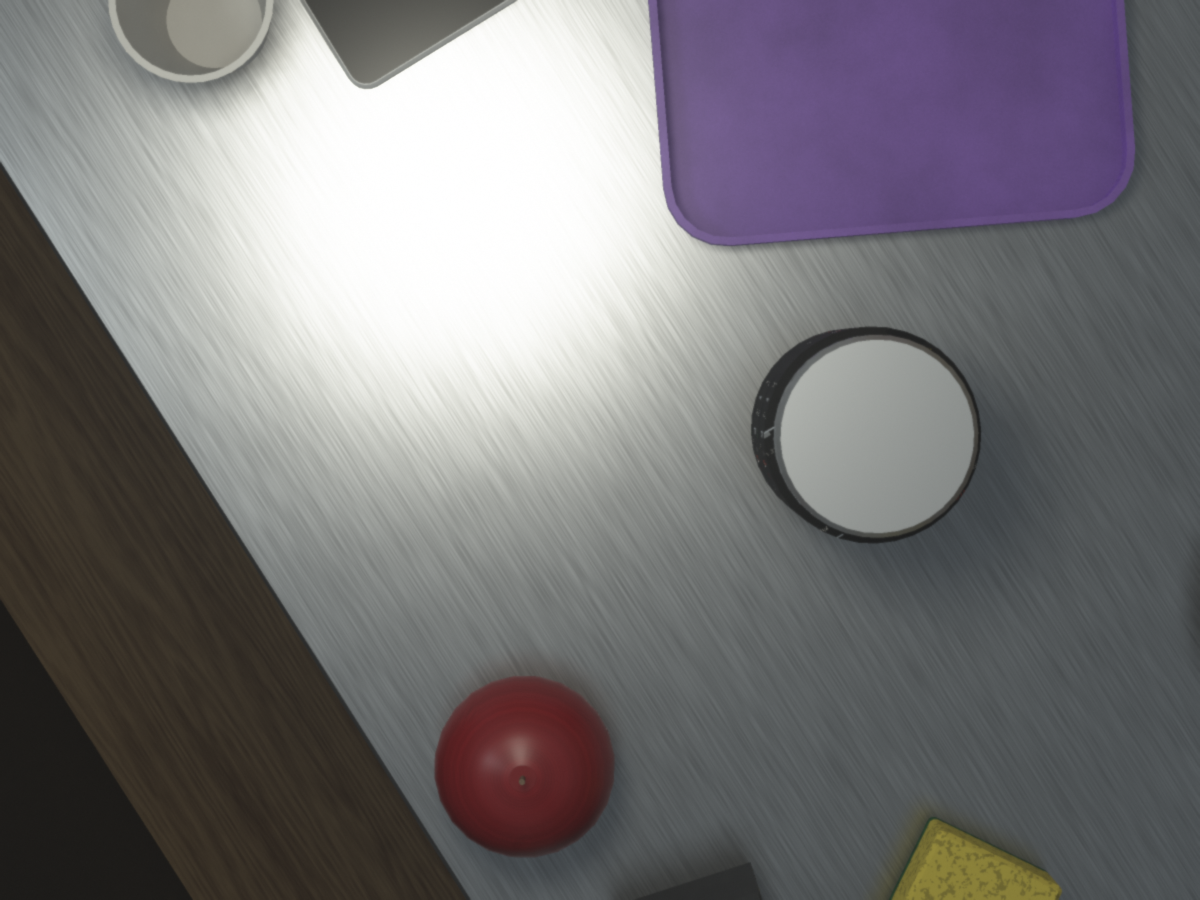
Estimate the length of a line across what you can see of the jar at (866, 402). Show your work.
Real size ≈ 8.8 cm
Edge pixels: (866, 327), (866, 542)
Apparent size = 542 - 327 = 215 px
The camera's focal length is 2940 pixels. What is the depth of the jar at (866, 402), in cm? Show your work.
Distance = focal length · real size / apparent size = 2940 · 8.8 / 215 = 120.3 cm
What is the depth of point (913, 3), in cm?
130.5
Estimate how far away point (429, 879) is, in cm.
220.2
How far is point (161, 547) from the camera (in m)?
2.193
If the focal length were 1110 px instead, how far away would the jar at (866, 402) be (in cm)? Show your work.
Distance = focal length · real size / apparent size = 1110 · 8.8 / 215 = 45.4 cm
